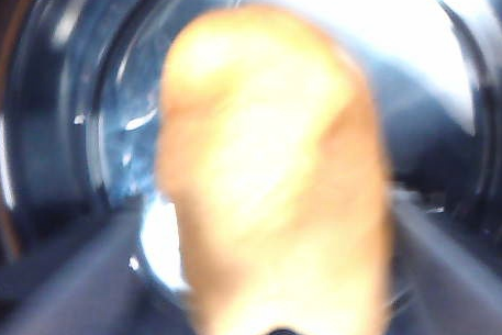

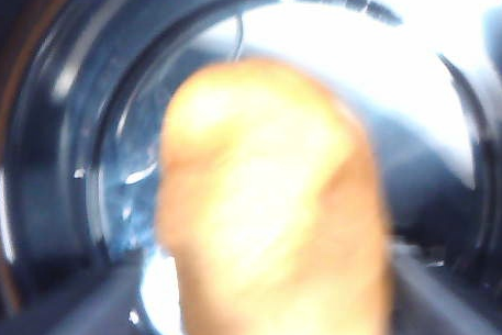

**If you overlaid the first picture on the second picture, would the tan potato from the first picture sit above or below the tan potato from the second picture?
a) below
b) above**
b

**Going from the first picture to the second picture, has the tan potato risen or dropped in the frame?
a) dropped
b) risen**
a

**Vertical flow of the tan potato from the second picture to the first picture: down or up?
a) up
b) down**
a

